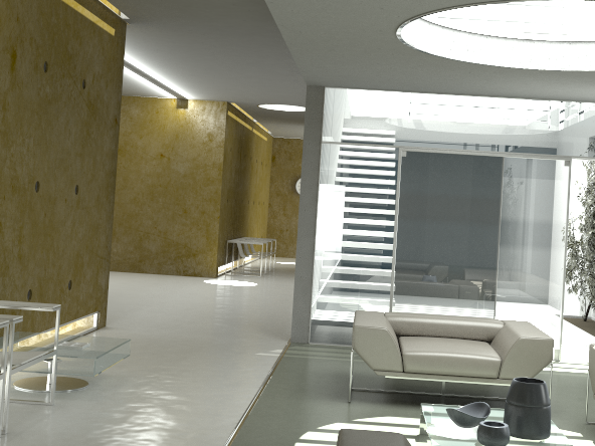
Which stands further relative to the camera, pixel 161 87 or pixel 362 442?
pixel 161 87

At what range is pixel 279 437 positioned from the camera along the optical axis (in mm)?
5534

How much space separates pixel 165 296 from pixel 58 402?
6901 millimetres

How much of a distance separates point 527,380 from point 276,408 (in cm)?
191

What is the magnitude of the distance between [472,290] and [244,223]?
11.3m

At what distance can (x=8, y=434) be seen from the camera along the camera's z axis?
5300mm

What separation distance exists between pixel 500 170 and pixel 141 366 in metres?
4.13

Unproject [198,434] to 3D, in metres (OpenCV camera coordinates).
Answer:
(-0.60, 1.28, 5.51)

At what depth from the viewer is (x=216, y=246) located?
1666 cm

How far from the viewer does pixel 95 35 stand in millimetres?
8730

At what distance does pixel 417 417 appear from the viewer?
626 centimetres

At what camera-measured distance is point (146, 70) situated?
13317mm

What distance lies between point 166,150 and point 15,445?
12.0 meters

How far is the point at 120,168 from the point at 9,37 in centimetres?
1014

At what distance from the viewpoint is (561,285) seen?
9.12 meters

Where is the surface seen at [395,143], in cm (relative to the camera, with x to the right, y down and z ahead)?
(103, -84, 928)

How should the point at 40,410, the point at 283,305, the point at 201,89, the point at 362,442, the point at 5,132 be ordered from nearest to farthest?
the point at 362,442
the point at 40,410
the point at 5,132
the point at 283,305
the point at 201,89

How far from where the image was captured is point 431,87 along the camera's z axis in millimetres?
8897

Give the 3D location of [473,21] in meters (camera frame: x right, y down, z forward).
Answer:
(1.40, -1.60, 6.96)

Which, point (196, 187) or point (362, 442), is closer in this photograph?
point (362, 442)

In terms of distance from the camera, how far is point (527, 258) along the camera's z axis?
30.0ft

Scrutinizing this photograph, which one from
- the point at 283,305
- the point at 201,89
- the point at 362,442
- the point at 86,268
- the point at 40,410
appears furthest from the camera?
the point at 201,89

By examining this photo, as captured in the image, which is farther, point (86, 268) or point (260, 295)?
point (260, 295)
